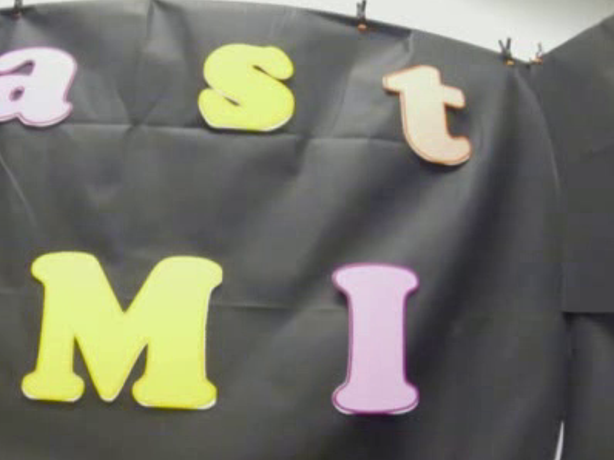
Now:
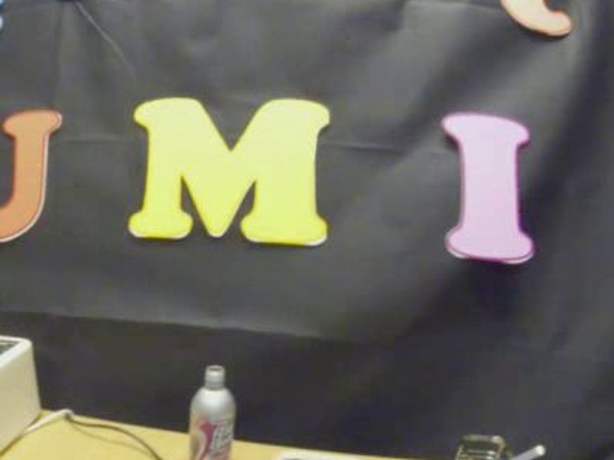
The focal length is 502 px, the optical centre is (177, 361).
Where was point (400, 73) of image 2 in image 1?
[296, 223]
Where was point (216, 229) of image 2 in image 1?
[108, 393]
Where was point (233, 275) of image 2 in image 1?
[125, 437]
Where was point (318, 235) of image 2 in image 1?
[208, 399]
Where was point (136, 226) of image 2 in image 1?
[29, 387]
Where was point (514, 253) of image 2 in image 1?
[399, 404]
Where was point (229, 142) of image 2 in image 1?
[122, 303]
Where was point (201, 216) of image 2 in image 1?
[93, 380]
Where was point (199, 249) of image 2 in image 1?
[92, 411]
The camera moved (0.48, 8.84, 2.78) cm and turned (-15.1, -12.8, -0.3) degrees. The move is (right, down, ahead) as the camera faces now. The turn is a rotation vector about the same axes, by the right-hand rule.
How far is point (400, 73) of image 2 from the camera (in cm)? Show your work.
Match in image 1: (296, 223)
Lens distortion: too large to triangulate
Depth by eye ≈ 72.0 cm
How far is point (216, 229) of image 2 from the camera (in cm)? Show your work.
Match in image 1: (108, 393)
Lens distortion: too large to triangulate
Depth by eye ≈ 89.7 cm
